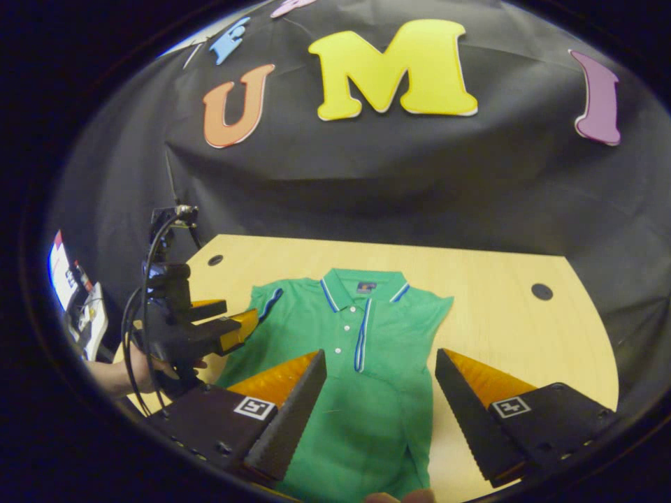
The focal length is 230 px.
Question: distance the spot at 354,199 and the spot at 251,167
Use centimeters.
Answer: It's about 33.0 cm.

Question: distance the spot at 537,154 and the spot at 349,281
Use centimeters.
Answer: It's about 49.4 cm.

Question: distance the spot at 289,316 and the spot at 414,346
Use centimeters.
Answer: It's about 22.0 cm.

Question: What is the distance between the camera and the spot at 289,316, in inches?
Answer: It's 15.0 in away.

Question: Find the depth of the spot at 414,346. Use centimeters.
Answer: The depth is 28.7 cm.

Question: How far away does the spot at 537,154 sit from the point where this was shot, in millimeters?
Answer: The depth is 255 mm.

